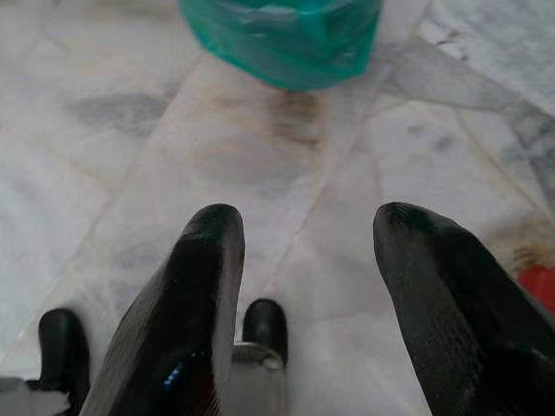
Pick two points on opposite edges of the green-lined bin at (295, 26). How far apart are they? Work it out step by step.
Real size ≈ 23.3 cm
Opposite edges: (190, 26), (376, 26)
Size in pixels = 376 - 190 = 186 px
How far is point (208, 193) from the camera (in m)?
0.682
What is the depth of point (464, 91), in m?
0.684
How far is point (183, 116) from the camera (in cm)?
71.2
